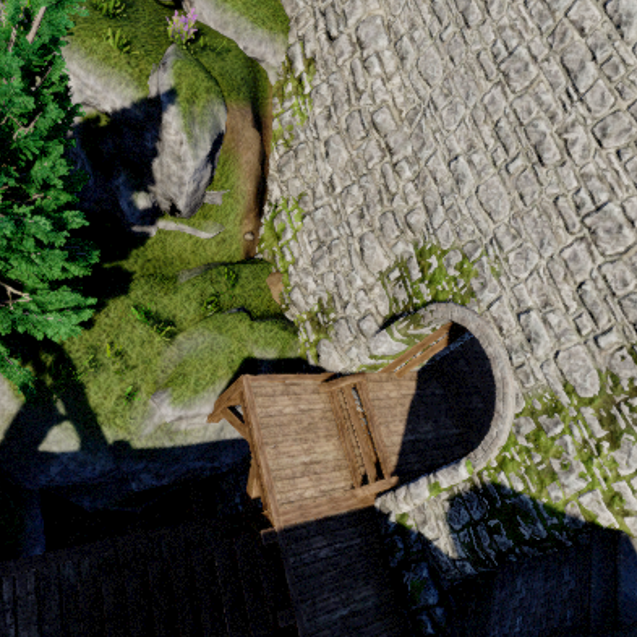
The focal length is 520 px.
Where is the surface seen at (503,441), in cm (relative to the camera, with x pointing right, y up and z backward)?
(330, -219, -880)

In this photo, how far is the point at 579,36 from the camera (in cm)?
813

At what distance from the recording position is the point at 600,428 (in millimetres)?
7465

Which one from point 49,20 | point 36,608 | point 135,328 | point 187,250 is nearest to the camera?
point 49,20

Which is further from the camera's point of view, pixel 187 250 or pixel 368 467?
pixel 187 250

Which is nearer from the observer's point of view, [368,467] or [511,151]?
[511,151]

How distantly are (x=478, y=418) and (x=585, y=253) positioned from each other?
779cm

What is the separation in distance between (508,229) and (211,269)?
7270 millimetres

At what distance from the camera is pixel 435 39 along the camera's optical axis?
10.8 meters

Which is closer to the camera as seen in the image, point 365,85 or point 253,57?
point 365,85

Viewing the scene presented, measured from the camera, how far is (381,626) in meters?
9.85

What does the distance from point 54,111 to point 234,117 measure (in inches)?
251

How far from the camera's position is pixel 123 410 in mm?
11849

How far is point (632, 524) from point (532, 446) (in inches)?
72.9

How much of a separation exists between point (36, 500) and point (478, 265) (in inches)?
428

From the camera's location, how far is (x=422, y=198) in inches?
428

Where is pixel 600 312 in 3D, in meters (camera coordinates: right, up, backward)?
(4.36, 0.09, -7.58)

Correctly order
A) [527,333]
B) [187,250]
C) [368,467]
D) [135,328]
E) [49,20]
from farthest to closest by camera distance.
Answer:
[187,250], [135,328], [368,467], [527,333], [49,20]

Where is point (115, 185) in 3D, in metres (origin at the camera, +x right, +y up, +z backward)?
(-4.28, 2.83, -11.83)

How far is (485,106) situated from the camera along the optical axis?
31.6ft

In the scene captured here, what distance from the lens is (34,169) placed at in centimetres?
722

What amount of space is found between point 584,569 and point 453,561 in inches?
114

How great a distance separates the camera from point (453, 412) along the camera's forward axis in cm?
1328
